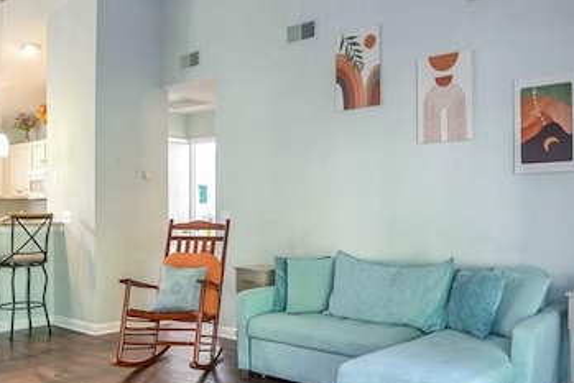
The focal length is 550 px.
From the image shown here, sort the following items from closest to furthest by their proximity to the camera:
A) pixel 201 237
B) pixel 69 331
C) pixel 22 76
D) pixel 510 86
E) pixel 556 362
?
pixel 556 362 → pixel 510 86 → pixel 201 237 → pixel 69 331 → pixel 22 76

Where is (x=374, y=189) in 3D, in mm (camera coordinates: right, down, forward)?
(661, -10, 4028)

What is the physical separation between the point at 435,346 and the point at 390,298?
711 millimetres

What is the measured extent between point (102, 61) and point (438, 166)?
3436 millimetres

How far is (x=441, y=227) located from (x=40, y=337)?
148 inches

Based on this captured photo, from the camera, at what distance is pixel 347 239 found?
4.18 meters

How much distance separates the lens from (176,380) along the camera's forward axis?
3.73 meters

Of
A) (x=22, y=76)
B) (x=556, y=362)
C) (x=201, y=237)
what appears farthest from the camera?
(x=22, y=76)

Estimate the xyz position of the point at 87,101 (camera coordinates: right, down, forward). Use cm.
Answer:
(-184, -84, 550)

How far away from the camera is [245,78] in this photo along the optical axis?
4.96m

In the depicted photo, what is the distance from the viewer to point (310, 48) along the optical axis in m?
4.48

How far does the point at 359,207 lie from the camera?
13.5 feet

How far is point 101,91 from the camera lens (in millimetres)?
5442

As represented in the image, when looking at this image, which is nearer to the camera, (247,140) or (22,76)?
(247,140)

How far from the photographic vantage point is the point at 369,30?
4.08 meters

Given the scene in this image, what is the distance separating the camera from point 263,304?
3840 mm

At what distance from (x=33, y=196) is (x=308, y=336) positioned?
619cm

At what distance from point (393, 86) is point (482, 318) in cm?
183

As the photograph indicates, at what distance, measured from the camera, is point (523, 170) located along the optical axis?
10.7 ft

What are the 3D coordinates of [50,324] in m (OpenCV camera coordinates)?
(-2.21, 1.27, 5.45)

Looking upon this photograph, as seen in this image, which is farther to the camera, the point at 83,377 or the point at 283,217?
the point at 283,217

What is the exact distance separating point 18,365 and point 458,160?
11.5 ft

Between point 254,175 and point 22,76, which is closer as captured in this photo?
point 254,175
